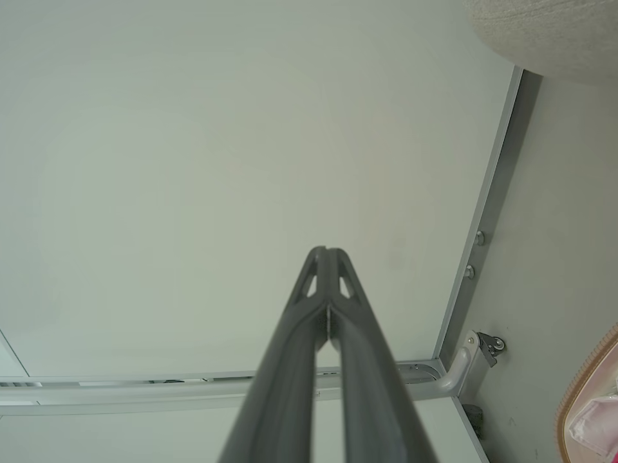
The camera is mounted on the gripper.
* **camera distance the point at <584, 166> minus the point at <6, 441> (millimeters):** -189
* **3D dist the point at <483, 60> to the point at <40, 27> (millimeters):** 747
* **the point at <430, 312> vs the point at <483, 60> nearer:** point at <483, 60>
